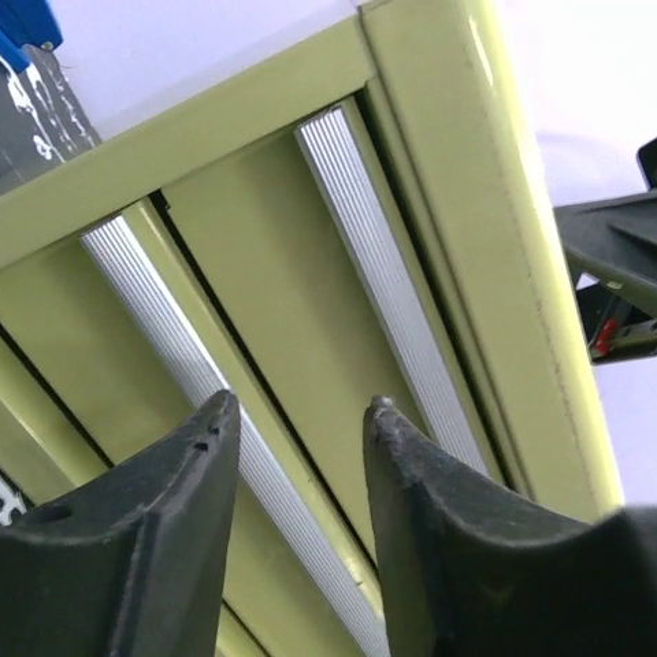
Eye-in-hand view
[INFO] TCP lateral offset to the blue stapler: 6.3 inches to the left
